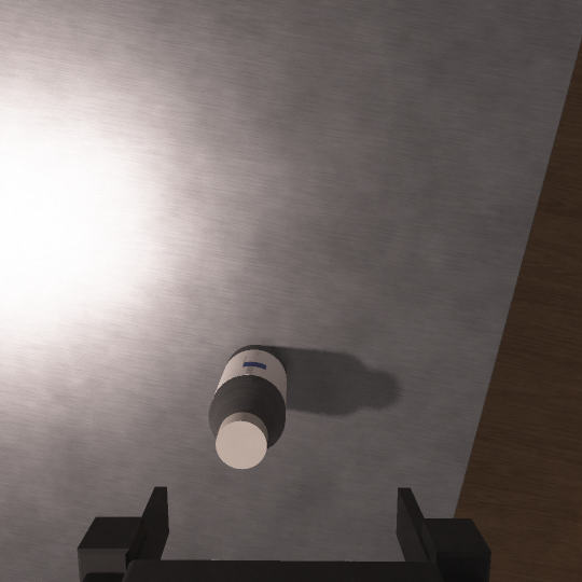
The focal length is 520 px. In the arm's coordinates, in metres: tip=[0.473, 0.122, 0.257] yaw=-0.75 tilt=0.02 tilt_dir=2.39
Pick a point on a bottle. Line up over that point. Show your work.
Bottle: pixel (249, 406)
Where the gripper would land: (287, 335)
Offset right in the image ≈ -0.022 m
Offset up in the image ≈ -0.018 m
Image right, in the arm's axes = (cos(yaw), sin(yaw)) = (cos(-0.75), sin(-0.75)) = (0.732, -0.682)
Image up, in the arm's axes = (-sin(yaw), cos(yaw)) = (0.682, 0.732)
Move = offset right * image right + offset up * image up = -0.022 * (0.732, -0.682) + (-0.018) * (0.682, 0.732) = (-0.028, 0.002) m
Goal = tip + move = (0.473, 0.122) + (-0.028, 0.002) = (0.445, 0.124) m
Distance to move = sqrt((-0.028)^2 + 0.002^2) = 0.028 m
Lined up before the move (within 0.02 m)? 0.028 >= 0.02, so no
